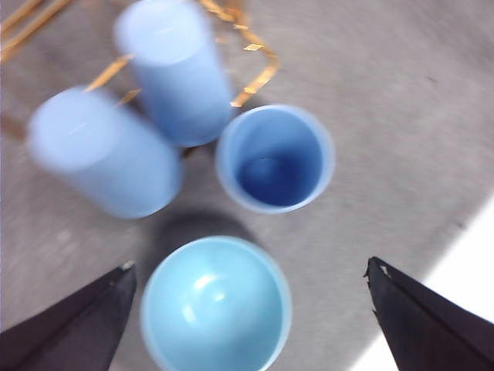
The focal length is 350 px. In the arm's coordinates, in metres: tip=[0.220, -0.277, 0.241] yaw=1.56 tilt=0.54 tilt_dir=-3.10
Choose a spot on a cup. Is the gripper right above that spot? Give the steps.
Cup: at (217, 304)
Spot straight below the gripper: (261, 258)
Error right in the picture: about -0.042 m
Error up in the picture: about -0.042 m
Picture right, in the arm's axes = (cos(yaw), sin(yaw)) = (cos(1.56), sin(1.56)) = (0.011, 1.000)
Picture up, in the arm's axes = (-sin(yaw), cos(yaw)) = (-1.000, 0.011)
Move = error right * picture right + error up * picture up = -0.042 * (0.011, 1.000) + (-0.042) * (-1.000, 0.011) = (0.042, -0.042) m
Target = tip + move = (0.220, -0.277) + (0.042, -0.042) = (0.262, -0.319) m
Length of the move = sqrt(0.042^2 + (-0.042)^2) = 0.059 m
Lined up (within 0.02 m)? 0.059 >= 0.02, so no
